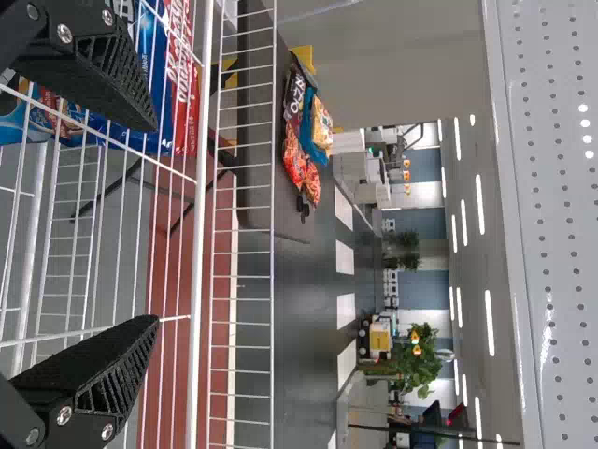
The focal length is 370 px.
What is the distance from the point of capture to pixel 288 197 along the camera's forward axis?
4.471 feet

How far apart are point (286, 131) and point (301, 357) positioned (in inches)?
123.55

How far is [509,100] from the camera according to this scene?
1.226 ft

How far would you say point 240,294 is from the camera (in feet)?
8.799

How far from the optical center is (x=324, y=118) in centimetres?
149.4

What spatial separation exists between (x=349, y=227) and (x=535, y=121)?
690.0cm

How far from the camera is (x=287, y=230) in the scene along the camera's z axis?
134.5cm

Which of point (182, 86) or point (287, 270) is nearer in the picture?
point (182, 86)

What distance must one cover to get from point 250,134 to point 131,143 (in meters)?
0.652

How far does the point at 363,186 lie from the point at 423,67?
623.8cm

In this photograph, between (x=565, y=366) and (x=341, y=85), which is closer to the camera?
(x=565, y=366)

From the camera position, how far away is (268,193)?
1167 millimetres

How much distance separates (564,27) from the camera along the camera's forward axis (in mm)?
372

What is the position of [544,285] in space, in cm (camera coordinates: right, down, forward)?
(23.0, 6.1, 34.8)

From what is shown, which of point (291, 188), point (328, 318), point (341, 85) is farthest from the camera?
point (328, 318)

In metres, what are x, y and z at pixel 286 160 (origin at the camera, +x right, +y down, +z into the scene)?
(-0.059, -0.217, 1.290)

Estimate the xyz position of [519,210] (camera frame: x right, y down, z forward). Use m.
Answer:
(0.213, -0.012, 0.359)

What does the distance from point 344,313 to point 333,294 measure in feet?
2.758

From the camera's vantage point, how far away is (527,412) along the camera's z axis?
33.9 cm

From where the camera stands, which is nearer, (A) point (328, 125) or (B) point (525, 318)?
(B) point (525, 318)

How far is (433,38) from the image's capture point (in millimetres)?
1468

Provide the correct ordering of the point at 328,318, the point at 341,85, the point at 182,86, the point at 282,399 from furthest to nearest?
the point at 328,318, the point at 282,399, the point at 341,85, the point at 182,86

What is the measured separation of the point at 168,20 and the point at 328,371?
16.679 ft
